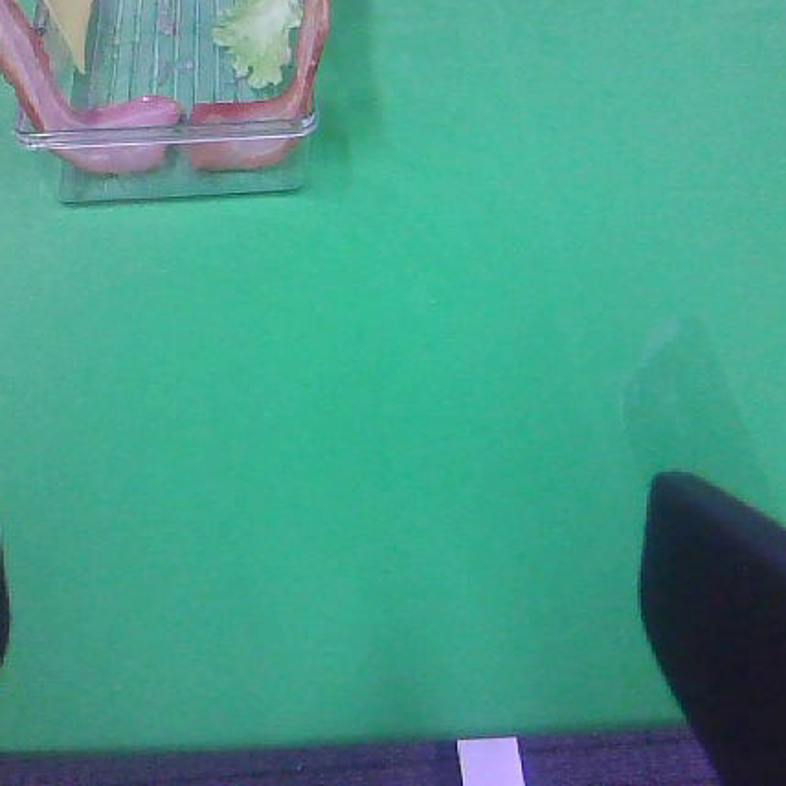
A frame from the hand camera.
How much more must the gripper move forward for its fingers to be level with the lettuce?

16.4 inches

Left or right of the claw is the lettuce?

left

